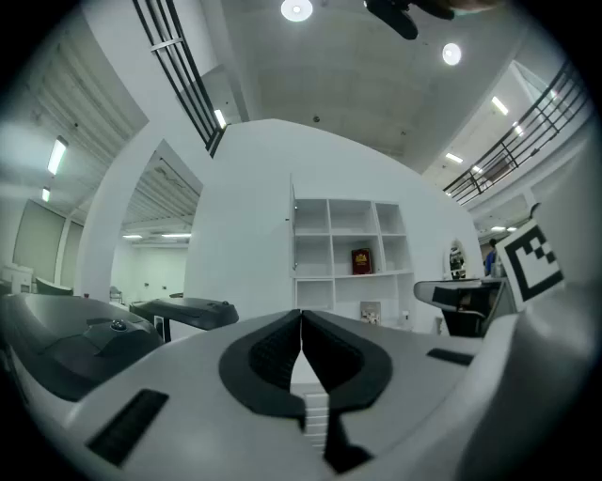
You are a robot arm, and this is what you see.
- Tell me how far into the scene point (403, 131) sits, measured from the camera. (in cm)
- 353.8 cm, roughly.
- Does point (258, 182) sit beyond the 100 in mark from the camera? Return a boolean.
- false
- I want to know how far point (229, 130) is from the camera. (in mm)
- About 1903 mm.
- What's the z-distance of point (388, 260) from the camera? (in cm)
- Somewhere near 125.0 cm.
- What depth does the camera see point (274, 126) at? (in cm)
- Approximately 188.4 cm.
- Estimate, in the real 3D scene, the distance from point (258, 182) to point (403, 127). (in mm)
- Straight line: 5441 mm.
